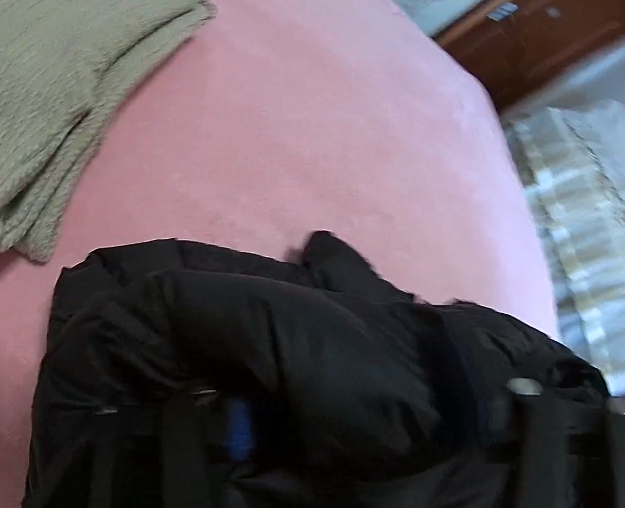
[request] Ranking the pink bed seen at x=303, y=103 and the surface at x=447, y=206 by distance from the camera, which comes out farther?
[reply] The surface at x=447, y=206.
[request] Ranking the surface at x=555, y=195 and the surface at x=419, y=149 by distance from the camera, which comes out farther?
[reply] The surface at x=555, y=195.
[request] Ranking the surface at x=495, y=26 and the surface at x=185, y=215 by distance from the camera, which comes out farther?
[reply] The surface at x=495, y=26.
